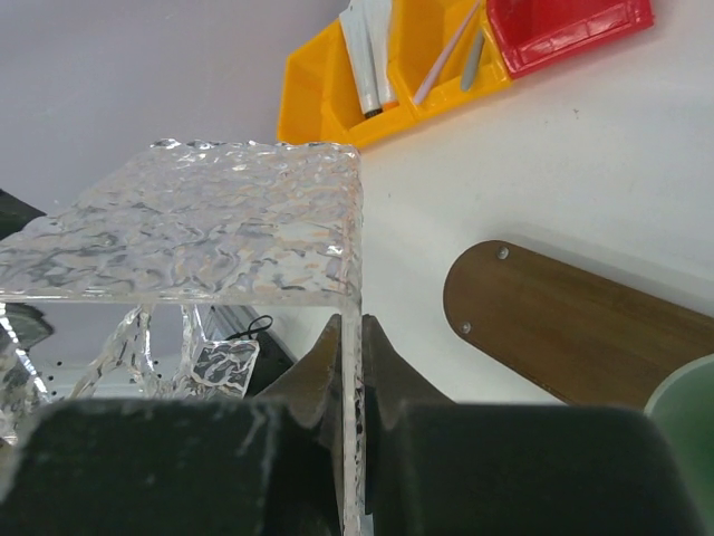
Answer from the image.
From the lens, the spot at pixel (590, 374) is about 326 mm away.
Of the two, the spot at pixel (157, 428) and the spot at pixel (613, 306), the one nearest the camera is the spot at pixel (157, 428).
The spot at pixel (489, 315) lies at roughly 398 mm from the camera.
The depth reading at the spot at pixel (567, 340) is 343 mm.
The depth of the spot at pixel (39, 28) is 578 mm.
